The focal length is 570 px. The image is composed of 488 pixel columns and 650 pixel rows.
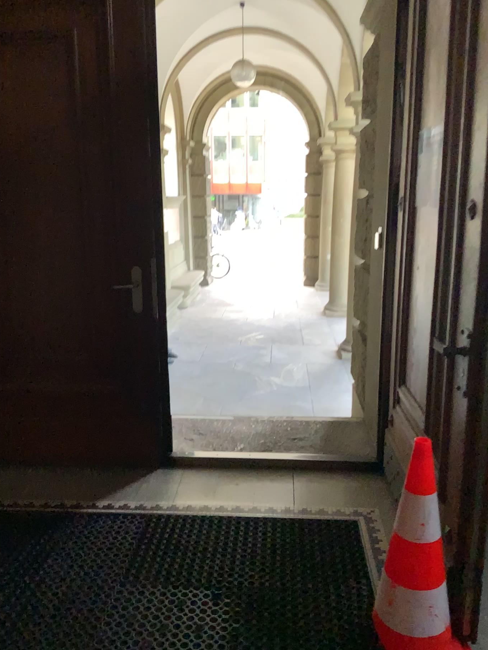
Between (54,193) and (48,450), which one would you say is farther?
(48,450)

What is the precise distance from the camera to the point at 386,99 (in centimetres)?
300

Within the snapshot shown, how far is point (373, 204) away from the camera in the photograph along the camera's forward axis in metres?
3.22

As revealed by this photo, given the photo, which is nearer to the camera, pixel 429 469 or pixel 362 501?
pixel 429 469

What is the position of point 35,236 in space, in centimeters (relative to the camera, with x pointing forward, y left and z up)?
(299, 109, 46)

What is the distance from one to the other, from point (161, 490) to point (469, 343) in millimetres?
1820

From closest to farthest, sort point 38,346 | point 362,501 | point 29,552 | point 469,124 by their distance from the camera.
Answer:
point 469,124 < point 29,552 < point 362,501 < point 38,346

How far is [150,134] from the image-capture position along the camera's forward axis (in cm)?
283

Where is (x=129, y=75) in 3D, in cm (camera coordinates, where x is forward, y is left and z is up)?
(275, 55, 121)

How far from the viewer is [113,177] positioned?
2.89 m

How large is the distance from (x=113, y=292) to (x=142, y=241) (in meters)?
0.32

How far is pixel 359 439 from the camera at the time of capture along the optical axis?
3.38m

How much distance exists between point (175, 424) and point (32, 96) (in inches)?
82.3

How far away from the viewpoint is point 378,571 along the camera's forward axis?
1950mm

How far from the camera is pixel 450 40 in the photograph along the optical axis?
179cm

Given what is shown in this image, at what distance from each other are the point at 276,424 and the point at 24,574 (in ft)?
6.04

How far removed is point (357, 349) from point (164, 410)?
1.20m

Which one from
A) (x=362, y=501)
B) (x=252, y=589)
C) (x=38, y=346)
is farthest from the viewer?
(x=38, y=346)

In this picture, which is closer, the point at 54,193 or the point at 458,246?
the point at 458,246

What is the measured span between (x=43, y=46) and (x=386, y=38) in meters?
1.71

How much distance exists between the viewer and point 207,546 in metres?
2.48

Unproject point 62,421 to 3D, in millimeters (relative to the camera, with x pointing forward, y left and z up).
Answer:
(3187, 1010, -535)

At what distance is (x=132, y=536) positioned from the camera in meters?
2.56
